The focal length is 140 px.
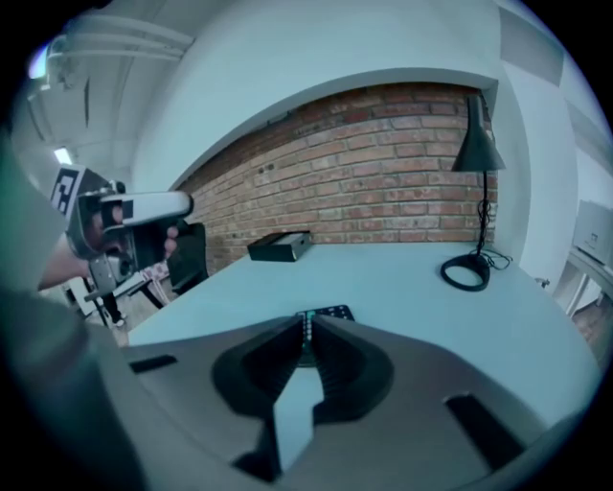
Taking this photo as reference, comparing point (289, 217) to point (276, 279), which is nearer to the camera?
point (276, 279)

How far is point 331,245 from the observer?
68.5 centimetres

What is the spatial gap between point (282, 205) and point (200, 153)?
2.083 ft

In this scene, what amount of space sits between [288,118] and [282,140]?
0.112 meters

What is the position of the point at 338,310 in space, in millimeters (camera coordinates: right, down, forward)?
(63, 135, 280)

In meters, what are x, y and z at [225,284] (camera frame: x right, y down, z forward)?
(-0.310, 0.147, 0.486)

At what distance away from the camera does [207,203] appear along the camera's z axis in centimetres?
99.6

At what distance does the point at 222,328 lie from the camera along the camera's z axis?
0.943ft

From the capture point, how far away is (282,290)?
0.407 metres

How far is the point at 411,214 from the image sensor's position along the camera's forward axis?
1.649ft

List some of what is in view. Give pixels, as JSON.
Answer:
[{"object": "calculator", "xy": [331, 314]}]

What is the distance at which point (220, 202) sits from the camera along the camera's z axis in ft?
3.028

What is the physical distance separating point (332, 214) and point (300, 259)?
0.828 ft

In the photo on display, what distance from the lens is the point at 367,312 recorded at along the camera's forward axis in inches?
10.84

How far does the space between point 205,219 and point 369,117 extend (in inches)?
52.31

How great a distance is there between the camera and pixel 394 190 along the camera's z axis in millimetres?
501

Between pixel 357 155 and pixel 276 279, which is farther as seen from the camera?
pixel 357 155

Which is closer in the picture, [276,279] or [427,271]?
[427,271]
